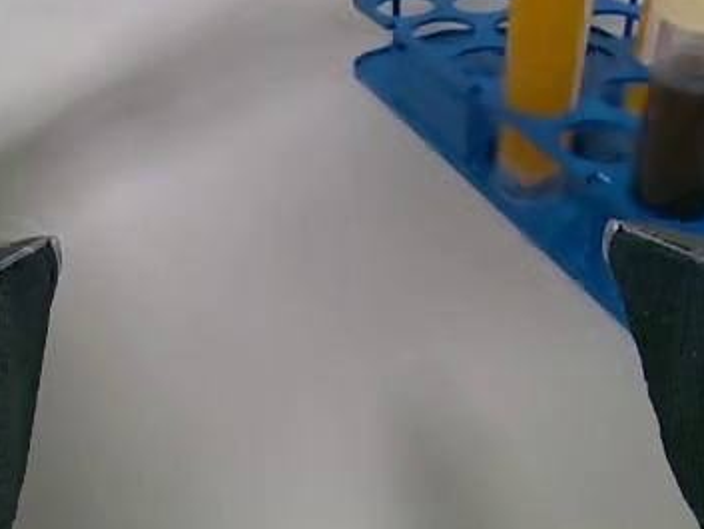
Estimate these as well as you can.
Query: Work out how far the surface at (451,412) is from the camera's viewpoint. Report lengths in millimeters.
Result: 245
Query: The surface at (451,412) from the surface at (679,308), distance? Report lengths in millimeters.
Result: 161
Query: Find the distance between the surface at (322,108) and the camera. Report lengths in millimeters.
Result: 389
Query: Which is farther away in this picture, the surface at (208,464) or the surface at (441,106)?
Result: surface at (441,106)
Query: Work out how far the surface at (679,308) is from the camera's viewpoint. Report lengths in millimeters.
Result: 89
